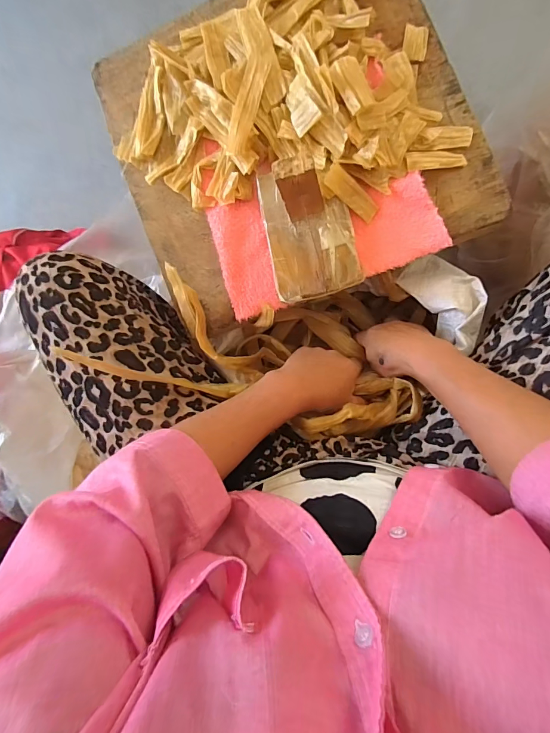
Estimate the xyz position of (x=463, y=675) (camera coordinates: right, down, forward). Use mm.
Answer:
(85, 139, 174)

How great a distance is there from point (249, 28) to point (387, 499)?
477 millimetres

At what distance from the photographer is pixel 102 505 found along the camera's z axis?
254mm

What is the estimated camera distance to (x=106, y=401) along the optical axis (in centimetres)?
38.3

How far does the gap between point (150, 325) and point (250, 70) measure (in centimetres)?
28.4

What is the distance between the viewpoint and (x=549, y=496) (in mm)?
250

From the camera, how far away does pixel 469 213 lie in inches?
15.40

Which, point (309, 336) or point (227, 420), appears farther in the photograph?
point (309, 336)

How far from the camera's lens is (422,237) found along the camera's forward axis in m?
0.40

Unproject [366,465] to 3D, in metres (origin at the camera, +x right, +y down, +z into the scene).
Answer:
(0.082, 0.088, 0.345)

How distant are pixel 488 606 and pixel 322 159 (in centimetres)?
39.7

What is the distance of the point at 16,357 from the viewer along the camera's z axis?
57.4 cm

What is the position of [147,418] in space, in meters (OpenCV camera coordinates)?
(-0.128, 0.052, 0.386)

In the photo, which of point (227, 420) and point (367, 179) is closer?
point (227, 420)

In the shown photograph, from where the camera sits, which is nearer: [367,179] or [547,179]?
[367,179]

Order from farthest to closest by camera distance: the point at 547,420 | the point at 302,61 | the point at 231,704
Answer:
1. the point at 302,61
2. the point at 547,420
3. the point at 231,704

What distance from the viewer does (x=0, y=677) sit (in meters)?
0.17

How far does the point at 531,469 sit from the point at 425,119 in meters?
0.34

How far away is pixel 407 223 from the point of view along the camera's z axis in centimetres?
40.1

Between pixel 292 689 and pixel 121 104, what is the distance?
0.58 m

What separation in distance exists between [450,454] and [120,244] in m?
0.80

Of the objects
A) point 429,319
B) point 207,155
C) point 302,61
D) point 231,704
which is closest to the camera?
point 231,704

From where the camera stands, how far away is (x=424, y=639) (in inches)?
7.47
